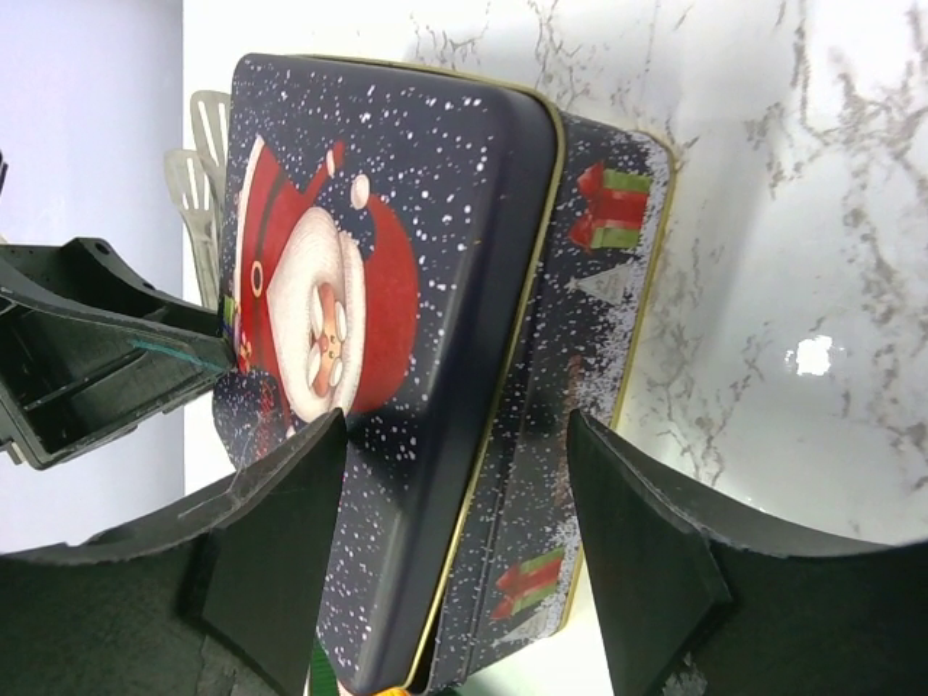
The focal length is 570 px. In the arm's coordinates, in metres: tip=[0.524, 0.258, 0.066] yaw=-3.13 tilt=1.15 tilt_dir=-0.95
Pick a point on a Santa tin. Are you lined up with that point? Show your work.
Santa tin: pixel (440, 238)
Spot straight below the gripper: (454, 428)
Error right in the image ≈ 0.018 m (measured parallel to the ground, though from here the point appears left of the landing spot)
Error up in the image ≈ 0.046 m
Image right, in the arm's axes = (cos(yaw), sin(yaw)) = (cos(-3.13), sin(-3.13)) = (-1.000, -0.012)
Image up, in the arm's axes = (-sin(yaw), cos(yaw)) = (0.012, -1.000)
Move = error right · image right + error up · image up = 0.018 · (-1.000, -0.012) + 0.046 · (0.012, -1.000) = (-0.017, -0.046) m
Target = tip + move = (0.524, 0.258) + (-0.017, -0.046) = (0.507, 0.212) m
Length of the move = √((-0.017)² + (-0.046)²) = 0.049 m
Lined up (within 0.02 m)? 0.049 ≥ 0.02, so no
